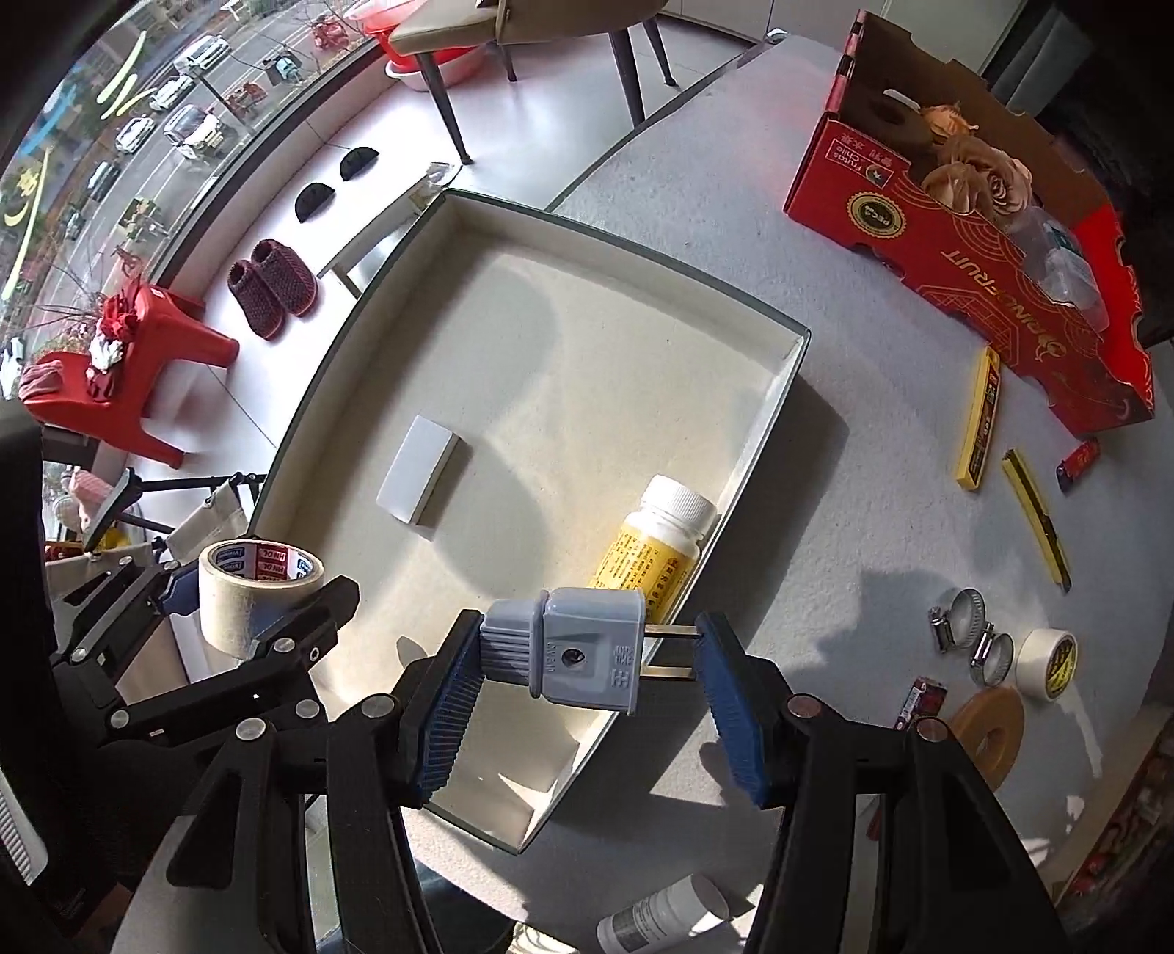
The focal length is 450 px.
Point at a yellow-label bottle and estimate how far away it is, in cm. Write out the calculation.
Location: (654, 551)
Edges: (620, 528), (692, 568)
Apparent span = sqrt((692 - 620)**2 + (568 - 528)**2) = 82 px
Actual span ~ 3.3 cm
Depth = focal length * actual span / apparent span = 450 * 3.3 / 82 = 18.1 cm
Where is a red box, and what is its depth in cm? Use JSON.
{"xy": [853, 190], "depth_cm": 16.6}
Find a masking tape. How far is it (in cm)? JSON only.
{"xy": [230, 597], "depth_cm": 10.9}
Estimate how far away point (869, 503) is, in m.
0.20
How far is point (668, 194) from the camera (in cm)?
22.3
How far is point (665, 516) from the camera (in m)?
0.17
